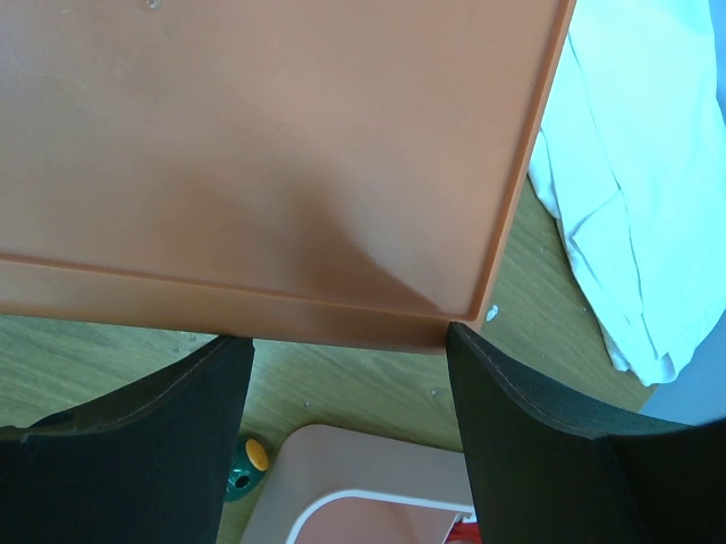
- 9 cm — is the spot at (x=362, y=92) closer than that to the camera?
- No
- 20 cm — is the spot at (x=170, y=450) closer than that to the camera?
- Yes
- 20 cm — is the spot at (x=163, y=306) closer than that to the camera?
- Yes
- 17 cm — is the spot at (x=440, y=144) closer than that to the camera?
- Yes
